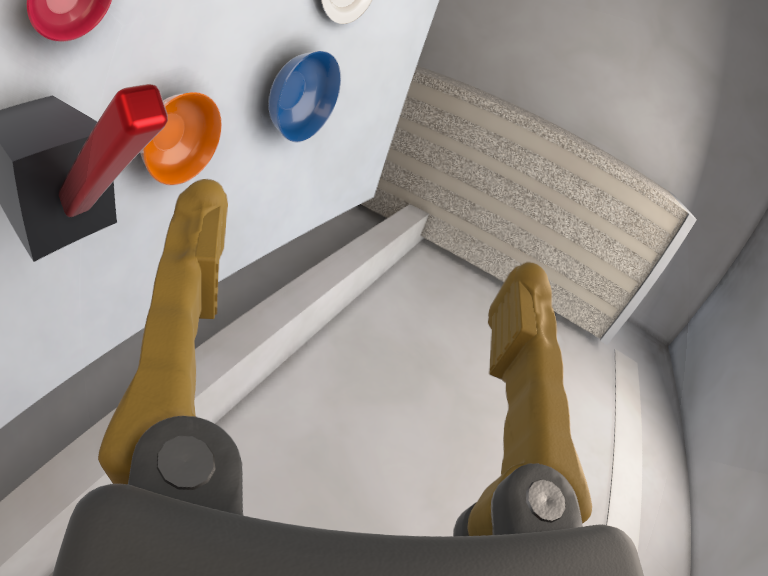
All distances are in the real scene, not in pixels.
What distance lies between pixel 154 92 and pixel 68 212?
0.148 metres

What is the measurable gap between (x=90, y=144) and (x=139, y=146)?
36 millimetres

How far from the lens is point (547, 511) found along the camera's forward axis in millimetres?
60

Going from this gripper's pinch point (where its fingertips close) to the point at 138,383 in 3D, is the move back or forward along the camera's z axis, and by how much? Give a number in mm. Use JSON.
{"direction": "back", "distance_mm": 76}

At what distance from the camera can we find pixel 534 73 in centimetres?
162.7

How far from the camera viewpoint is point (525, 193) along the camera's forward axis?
4.881 ft

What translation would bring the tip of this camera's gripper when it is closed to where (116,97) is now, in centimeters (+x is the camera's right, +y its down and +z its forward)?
(-11.9, -7.6, -0.1)

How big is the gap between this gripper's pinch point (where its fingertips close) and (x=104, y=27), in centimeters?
45.3

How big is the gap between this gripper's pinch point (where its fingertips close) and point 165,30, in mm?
481

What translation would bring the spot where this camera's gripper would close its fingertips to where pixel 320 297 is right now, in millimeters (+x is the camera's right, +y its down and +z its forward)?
(-175, 39, 954)

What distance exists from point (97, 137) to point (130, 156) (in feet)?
0.075

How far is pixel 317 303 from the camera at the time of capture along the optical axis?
3.583 ft

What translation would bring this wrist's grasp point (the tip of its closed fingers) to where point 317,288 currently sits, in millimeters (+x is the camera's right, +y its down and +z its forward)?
(-188, 14, 979)

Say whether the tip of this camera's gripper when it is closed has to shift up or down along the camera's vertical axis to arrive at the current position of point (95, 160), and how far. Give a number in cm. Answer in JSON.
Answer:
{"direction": "up", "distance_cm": 5.8}

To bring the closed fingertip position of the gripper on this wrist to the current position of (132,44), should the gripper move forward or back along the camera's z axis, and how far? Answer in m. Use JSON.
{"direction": "forward", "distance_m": 0.203}

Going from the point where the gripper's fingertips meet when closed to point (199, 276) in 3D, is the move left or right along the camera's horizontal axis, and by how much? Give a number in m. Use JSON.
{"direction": "left", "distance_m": 0.041}

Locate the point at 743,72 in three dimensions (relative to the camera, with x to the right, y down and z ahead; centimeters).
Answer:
(172.1, -103.1, 107.1)

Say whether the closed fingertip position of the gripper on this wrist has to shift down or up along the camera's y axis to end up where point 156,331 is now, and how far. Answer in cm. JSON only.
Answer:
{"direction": "down", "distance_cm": 2.1}

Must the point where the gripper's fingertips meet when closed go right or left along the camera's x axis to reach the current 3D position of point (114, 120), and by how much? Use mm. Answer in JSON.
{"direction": "left", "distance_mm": 122}

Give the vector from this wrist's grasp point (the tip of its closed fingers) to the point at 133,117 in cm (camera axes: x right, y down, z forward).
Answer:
(-10.9, -6.5, 0.4)
